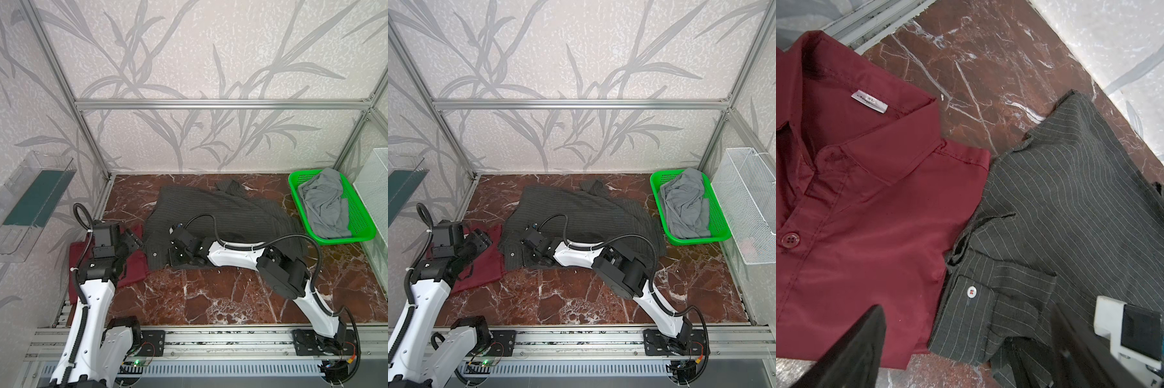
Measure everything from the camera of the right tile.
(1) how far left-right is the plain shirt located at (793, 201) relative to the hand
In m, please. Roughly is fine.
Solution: left: 0.14 meters
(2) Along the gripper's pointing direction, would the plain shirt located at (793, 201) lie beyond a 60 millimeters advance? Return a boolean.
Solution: true
